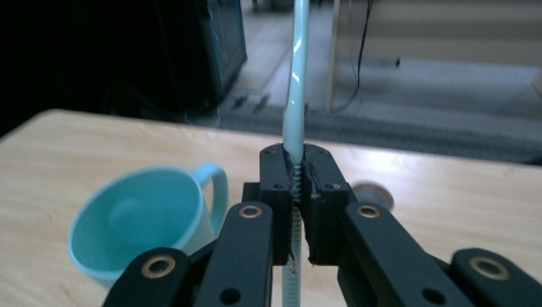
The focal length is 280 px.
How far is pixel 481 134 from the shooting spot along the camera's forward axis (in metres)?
1.341

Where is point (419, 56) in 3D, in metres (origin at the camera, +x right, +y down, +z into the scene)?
(0.667, -0.429, 1.232)

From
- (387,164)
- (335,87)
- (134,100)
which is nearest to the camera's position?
(387,164)

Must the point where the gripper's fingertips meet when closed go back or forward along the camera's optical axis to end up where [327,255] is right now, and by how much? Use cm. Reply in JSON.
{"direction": "back", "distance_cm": 3.4}

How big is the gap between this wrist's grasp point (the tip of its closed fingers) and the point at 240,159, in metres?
0.256

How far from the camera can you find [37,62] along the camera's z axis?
110.1 centimetres

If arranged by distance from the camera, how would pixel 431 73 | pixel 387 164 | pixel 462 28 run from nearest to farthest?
pixel 387 164 → pixel 462 28 → pixel 431 73

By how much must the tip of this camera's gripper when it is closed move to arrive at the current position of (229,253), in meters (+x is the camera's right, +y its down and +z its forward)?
(-0.017, 0.014, -0.056)

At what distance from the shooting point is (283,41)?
2.401 m

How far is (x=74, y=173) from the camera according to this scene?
1.209ft

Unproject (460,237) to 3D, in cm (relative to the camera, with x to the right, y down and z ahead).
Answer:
(18.0, 8.0, 26.1)

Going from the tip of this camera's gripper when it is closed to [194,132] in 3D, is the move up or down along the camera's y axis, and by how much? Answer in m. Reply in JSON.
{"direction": "up", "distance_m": 0.038}

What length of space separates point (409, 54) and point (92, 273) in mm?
1397

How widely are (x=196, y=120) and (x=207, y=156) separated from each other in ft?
4.167

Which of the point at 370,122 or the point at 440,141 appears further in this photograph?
the point at 370,122

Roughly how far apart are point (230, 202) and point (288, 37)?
7.932 feet

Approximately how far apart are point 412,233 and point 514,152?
137.3cm

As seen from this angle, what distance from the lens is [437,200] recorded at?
29.5 cm

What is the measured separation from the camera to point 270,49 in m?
2.290

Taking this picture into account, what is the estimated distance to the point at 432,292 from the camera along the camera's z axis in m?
0.048

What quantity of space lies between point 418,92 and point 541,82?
663 mm

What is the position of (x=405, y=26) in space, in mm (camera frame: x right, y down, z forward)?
(571, -535, 1164)

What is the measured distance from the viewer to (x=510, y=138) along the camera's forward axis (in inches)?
51.51

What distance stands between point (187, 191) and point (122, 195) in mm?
50

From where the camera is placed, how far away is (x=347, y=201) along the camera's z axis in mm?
76

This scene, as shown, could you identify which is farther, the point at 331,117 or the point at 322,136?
the point at 331,117

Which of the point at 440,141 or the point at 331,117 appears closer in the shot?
the point at 440,141
